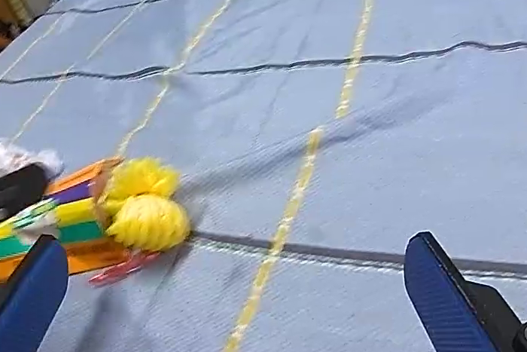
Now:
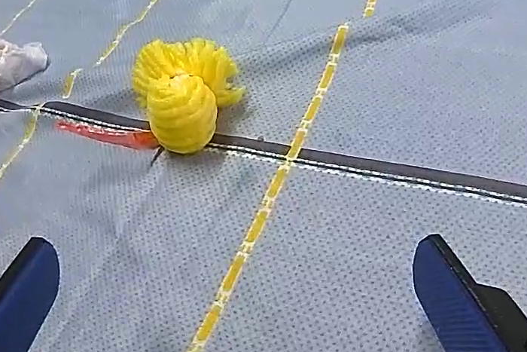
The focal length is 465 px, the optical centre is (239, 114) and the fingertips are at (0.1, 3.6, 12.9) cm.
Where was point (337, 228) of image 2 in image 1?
[314, 309]
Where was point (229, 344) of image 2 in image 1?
out of view
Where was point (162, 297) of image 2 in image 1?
out of view
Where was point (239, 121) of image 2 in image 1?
[230, 222]
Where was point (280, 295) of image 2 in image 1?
out of view
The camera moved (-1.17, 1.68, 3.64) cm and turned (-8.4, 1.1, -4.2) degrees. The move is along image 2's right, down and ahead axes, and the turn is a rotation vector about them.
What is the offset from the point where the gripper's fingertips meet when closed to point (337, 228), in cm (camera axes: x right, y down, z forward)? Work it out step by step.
Match in image 1: (314, 309)
Lens distortion: significant, but it mostly cancels in the depth
With the camera's turn undone = (314, 309) rotated by (8.4, -1.1, 4.2) degrees = (290, 237)
Disparity in x = 290 - 337 = -47 px
Pixels from centre = 290 - 239 = 51 px
Depth = (focal length * move right - pixels from centre * move ahead) / disparity = (465 * (-1.17) - 51 * 3.64) / (-47) = (-544.05 - 185.64) / (-47) = -729.69 / (-47) = 15.5 cm
Right of the camera: about 3.4 cm
Down from the camera: about 3.9 cm
From the fingertips = (right, down, depth) - fingertips = (3.4, 3.9, 15.5) - (0.1, 3.6, 12.9) = (3.3, 0.3, 2.6) cm
Between the fingers? no
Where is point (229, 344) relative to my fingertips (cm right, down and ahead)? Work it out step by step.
Match in image 1: out of view, so can't triangulate
Estimated depth: about 14.1 cm
Right of the camera: about -0.3 cm
Down from the camera: about 7.7 cm
From the fingertips = (right, down, depth) - fingertips = (-0.3, 7.7, 14.1) - (0.1, 3.6, 12.9) = (-0.4, 4.1, 1.2) cm
Between the fingers? no
